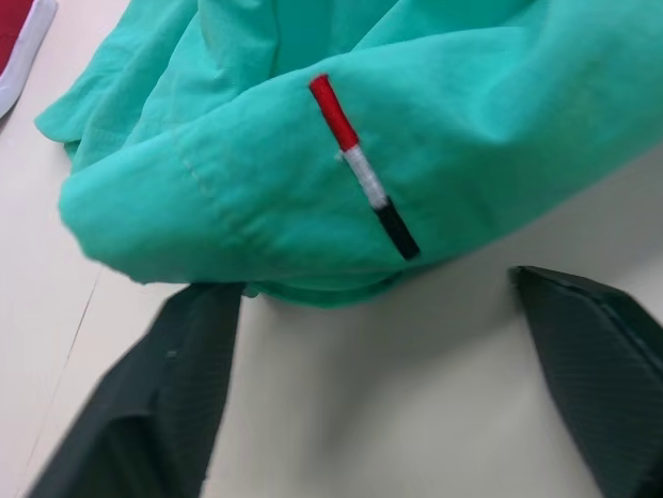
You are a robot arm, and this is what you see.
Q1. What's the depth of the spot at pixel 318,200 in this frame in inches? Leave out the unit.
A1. 2.9

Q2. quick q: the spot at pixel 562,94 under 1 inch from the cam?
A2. no

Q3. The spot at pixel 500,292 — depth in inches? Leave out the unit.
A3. 3.9

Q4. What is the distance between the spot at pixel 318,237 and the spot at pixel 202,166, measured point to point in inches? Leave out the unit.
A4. 0.9

